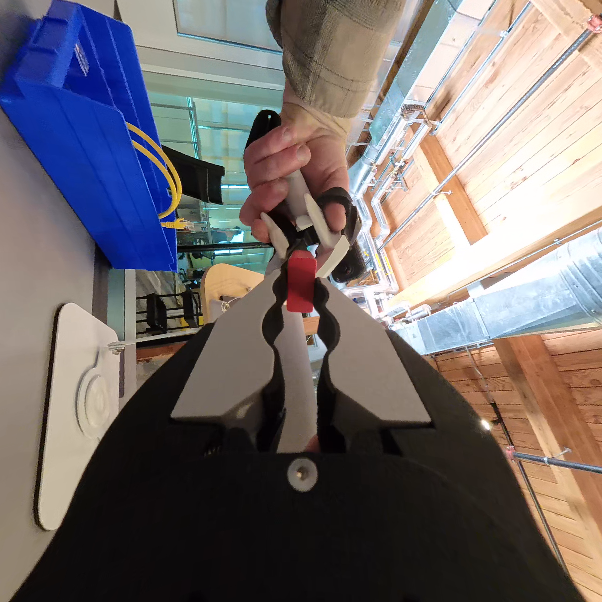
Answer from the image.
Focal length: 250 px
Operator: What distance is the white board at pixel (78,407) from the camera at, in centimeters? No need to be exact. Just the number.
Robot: 28
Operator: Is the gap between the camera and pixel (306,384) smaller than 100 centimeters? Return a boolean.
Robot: true
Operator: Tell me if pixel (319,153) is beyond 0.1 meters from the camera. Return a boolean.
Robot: true
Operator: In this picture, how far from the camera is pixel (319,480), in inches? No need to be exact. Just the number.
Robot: 2
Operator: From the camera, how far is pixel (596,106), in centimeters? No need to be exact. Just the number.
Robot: 170
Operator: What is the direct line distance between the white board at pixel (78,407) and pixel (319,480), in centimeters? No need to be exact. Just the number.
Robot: 36
